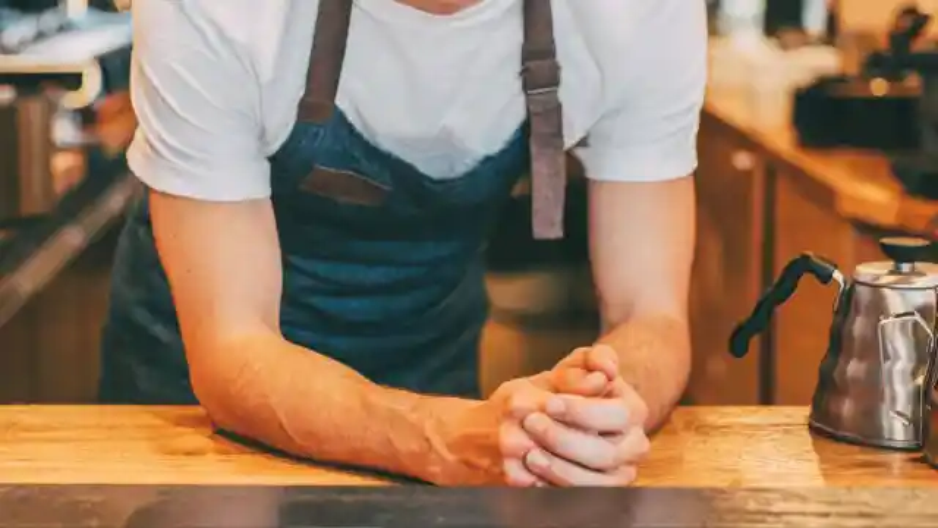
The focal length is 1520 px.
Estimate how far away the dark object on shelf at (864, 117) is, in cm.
256.2
